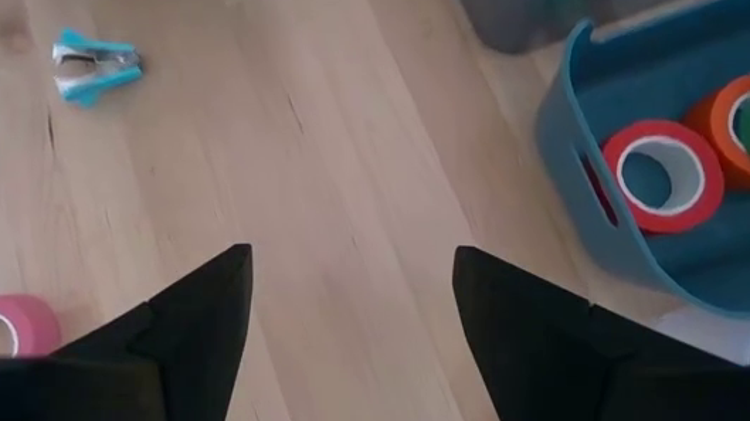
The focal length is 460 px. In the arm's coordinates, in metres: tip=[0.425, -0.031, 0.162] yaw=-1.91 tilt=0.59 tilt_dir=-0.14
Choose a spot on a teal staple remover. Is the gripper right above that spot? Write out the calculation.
Teal staple remover: pixel (112, 58)
Where the gripper would land: (368, 280)
Offset right in the image ≈ -0.170 m
Offset up in the image ≈ 0.147 m
Image right, in the arm's axes = (cos(yaw), sin(yaw)) = (cos(-1.91), sin(-1.91)) = (-0.333, -0.943)
Image up, in the arm's axes = (-sin(yaw), cos(yaw)) = (0.943, -0.333)
Move = offset right * image right + offset up * image up = -0.170 * (-0.333, -0.943) + 0.147 * (0.943, -0.333) = (0.195, 0.111) m
Goal = tip + move = (0.425, -0.031) + (0.195, 0.111) = (0.620, 0.080) m
Distance to move = sqrt(0.195^2 + 0.111^2) = 0.224 m
Lined up (within 0.02 m)? 0.224 >= 0.02, so no
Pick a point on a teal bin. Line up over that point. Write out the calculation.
Teal bin: pixel (635, 75)
Where the gripper would land: (368, 280)
Offset right in the image ≈ 0.165 m
Offset up in the image ≈ 0.123 m
Image right, in the arm's axes = (cos(yaw), sin(yaw)) = (cos(-1.91), sin(-1.91)) = (-0.333, -0.943)
Image up, in the arm's axes = (-sin(yaw), cos(yaw)) = (0.943, -0.333)
Move = offset right * image right + offset up * image up = 0.165 * (-0.333, -0.943) + 0.123 * (0.943, -0.333) = (0.061, -0.197) m
Goal = tip + move = (0.425, -0.031) + (0.061, -0.197) = (0.486, -0.228) m
Distance to move = sqrt(0.061^2 + (-0.197)^2) = 0.206 m
Lined up before moving (within 0.02 m)? 0.206 >= 0.02, so no
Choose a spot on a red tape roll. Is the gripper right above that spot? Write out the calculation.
Red tape roll: pixel (661, 139)
Where the gripper would land: (368, 280)
Offset right in the image ≈ 0.161 m
Offset up in the image ≈ 0.075 m
Image right, in the arm's axes = (cos(yaw), sin(yaw)) = (cos(-1.91), sin(-1.91)) = (-0.333, -0.943)
Image up, in the arm's axes = (-sin(yaw), cos(yaw)) = (0.943, -0.333)
Move = offset right * image right + offset up * image up = 0.161 * (-0.333, -0.943) + 0.075 * (0.943, -0.333) = (0.017, -0.177) m
Goal = tip + move = (0.425, -0.031) + (0.017, -0.177) = (0.442, -0.208) m
Distance to move = sqrt(0.017^2 + (-0.177)^2) = 0.178 m
Lined up (within 0.02 m)? 0.178 >= 0.02, so no
